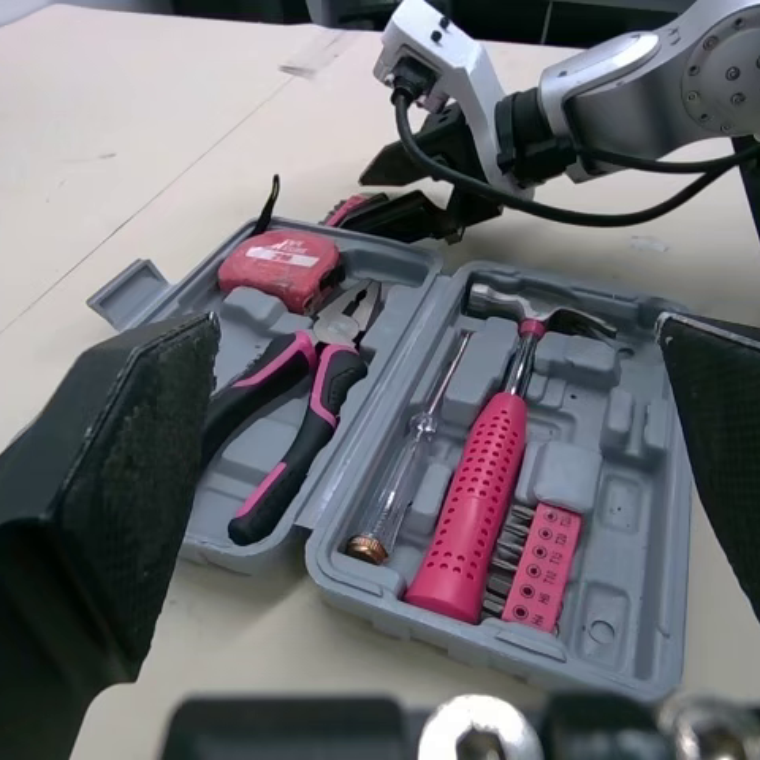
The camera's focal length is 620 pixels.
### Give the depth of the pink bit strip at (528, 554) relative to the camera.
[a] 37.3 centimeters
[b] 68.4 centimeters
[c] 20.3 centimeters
[c] 20.3 centimeters

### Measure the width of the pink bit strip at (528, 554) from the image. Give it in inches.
0.6 inches

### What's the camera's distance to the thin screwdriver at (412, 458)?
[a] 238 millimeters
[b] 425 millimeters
[a] 238 millimeters

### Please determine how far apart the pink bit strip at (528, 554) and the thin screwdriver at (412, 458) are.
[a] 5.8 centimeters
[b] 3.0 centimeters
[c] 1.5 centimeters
[a] 5.8 centimeters

